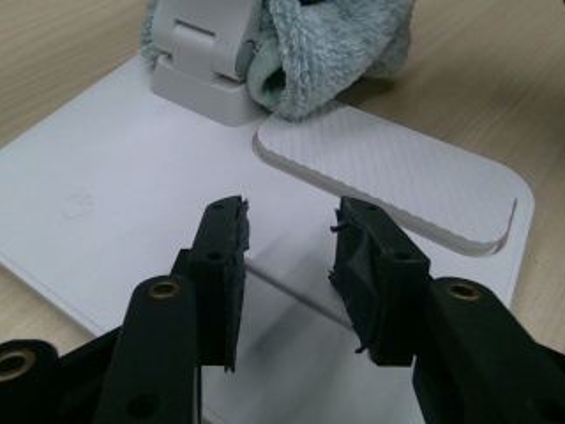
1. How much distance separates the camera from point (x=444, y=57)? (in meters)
0.224 meters
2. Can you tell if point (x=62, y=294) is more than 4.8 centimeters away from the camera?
yes
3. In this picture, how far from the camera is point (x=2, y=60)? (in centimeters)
19.3 centimeters
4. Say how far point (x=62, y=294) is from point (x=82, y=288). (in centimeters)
0.9 centimeters
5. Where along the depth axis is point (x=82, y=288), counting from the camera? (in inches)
4.2 inches
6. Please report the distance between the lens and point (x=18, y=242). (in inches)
4.7 inches
